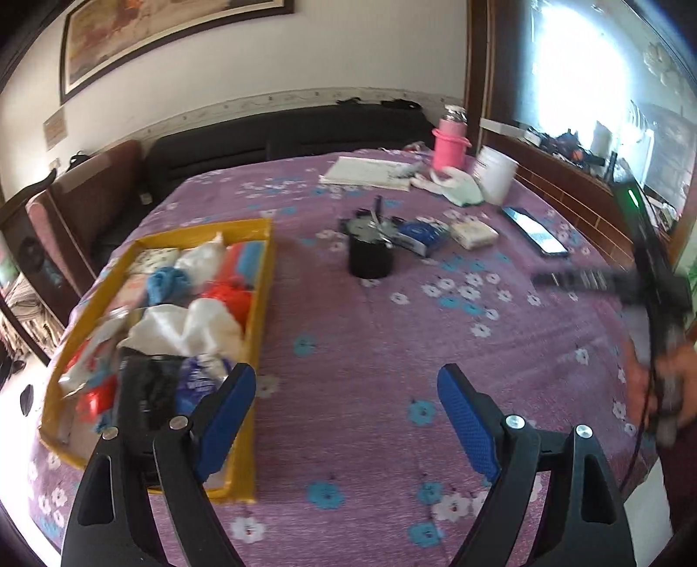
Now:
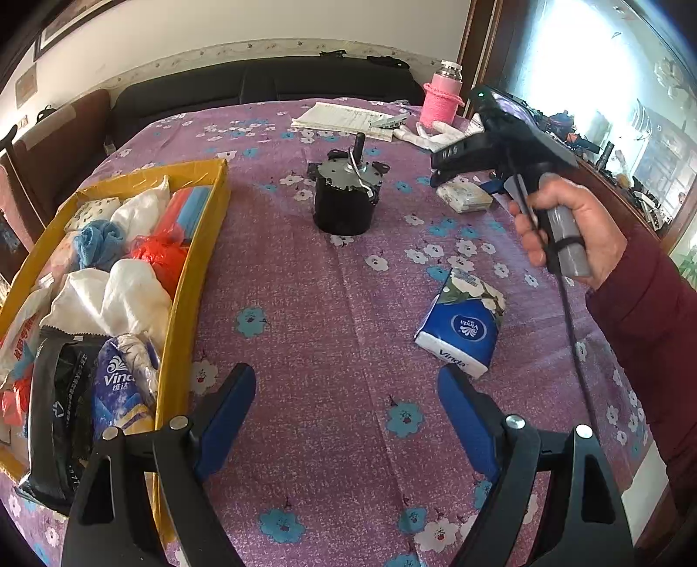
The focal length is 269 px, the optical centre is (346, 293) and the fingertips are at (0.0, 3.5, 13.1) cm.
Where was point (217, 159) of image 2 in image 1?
[263, 219]
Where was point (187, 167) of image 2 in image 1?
[238, 224]
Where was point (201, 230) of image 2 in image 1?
[261, 277]
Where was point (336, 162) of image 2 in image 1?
[361, 220]
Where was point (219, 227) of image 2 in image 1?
[272, 275]
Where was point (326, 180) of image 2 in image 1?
[354, 236]
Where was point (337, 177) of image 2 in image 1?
[363, 232]
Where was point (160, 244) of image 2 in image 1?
[228, 288]
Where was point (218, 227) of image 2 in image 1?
[272, 274]
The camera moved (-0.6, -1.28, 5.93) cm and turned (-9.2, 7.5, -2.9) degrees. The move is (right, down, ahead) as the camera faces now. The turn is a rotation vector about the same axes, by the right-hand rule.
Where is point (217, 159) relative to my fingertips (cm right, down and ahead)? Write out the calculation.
Match in image 1: (263, 219)
Lens distortion: too large to triangulate
Estimated depth ~ 23.3 cm
Right of the camera ~ -13.6 cm
Down from the camera ~ -14.0 cm
From the fingertips = (right, down, depth) - fingertips = (-13.6, -14.0, 23.3) - (0.0, 3.5, 13.1) = (-13.6, -17.5, 10.2) cm
If I closed now, would that point be between the fingertips? no
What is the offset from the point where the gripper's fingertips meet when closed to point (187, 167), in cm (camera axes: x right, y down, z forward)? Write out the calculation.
Match in image 1: (238, 224)
Lens distortion: too large to triangulate
Estimated depth ~ 23.3 cm
Right of the camera ~ -17.5 cm
Down from the camera ~ -13.8 cm
From the fingertips = (right, down, depth) - fingertips = (-17.5, -13.8, 23.3) - (0.0, 3.5, 13.1) = (-17.5, -17.3, 10.2) cm
If I closed now, would that point be between the fingertips? no
